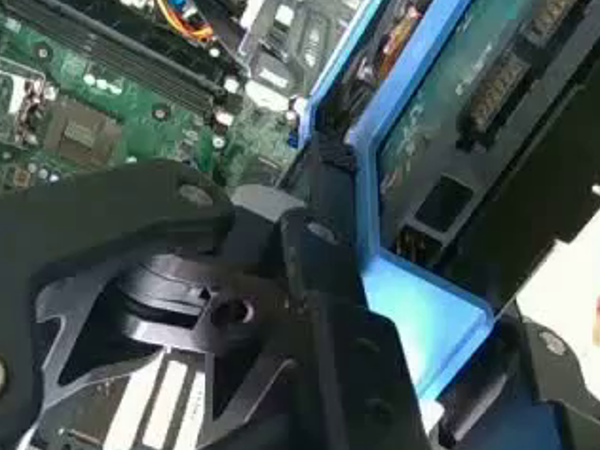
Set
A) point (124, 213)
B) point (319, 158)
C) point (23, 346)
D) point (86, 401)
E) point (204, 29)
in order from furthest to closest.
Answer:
point (86, 401) > point (204, 29) > point (319, 158) > point (124, 213) > point (23, 346)

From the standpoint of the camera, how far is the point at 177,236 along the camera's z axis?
0.105 m

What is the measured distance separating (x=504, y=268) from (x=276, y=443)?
0.203 feet

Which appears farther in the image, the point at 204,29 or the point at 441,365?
the point at 204,29

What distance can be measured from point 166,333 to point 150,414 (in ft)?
1.426

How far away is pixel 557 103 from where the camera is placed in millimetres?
114

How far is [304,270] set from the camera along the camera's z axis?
0.110 meters

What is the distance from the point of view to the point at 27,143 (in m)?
0.489

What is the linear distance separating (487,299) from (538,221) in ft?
0.052

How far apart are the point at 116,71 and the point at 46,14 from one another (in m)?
0.048

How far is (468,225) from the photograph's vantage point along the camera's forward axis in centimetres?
12.5

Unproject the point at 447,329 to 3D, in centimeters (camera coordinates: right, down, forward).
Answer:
(2.5, 1.8, 12.7)

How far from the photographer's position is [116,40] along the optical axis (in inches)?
17.29

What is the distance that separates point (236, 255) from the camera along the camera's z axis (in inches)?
4.49

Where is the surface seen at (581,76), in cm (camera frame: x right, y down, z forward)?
(4.2, -2.2, 11.2)

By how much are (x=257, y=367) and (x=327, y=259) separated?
0.065 feet

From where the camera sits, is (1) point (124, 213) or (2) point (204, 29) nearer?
(1) point (124, 213)

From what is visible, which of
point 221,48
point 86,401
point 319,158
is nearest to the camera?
point 319,158

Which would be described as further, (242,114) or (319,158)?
(242,114)

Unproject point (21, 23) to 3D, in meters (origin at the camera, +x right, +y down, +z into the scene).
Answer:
(-0.159, -0.115, 0.447)

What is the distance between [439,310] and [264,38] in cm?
22.3

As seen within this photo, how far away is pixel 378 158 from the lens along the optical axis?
14.8 cm

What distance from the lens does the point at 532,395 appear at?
0.347ft
